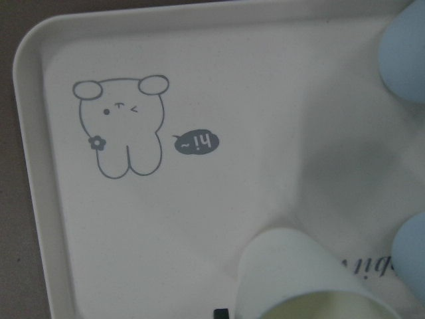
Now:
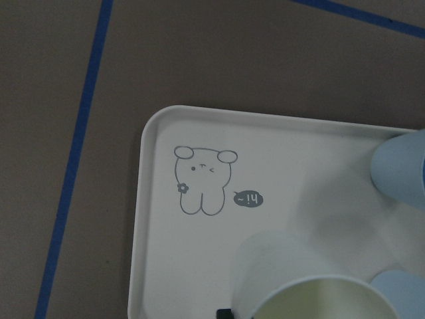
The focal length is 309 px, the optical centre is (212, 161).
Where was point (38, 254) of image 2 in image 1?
out of view
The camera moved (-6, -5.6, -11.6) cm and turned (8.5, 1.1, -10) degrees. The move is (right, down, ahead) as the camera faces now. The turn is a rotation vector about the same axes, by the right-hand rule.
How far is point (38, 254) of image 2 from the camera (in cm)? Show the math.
In image 1: out of view, so can't triangulate
Estimated depth ~ 28.8 cm
